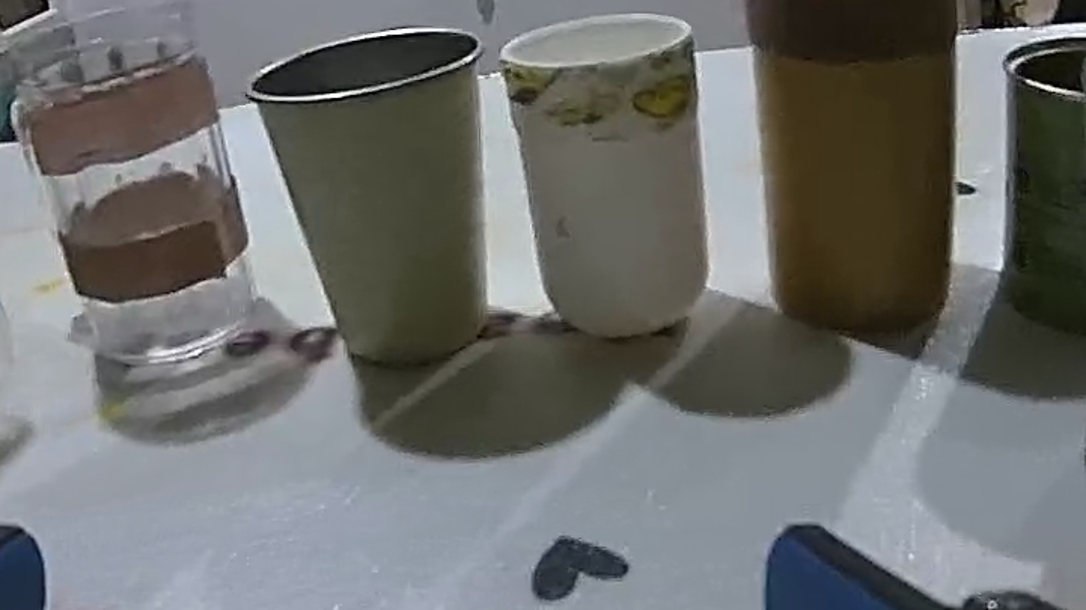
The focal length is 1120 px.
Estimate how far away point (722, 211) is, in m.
0.453
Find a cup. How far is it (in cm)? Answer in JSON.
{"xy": [603, 100], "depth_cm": 32.8}
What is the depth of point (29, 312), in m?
0.488
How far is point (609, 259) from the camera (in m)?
0.355
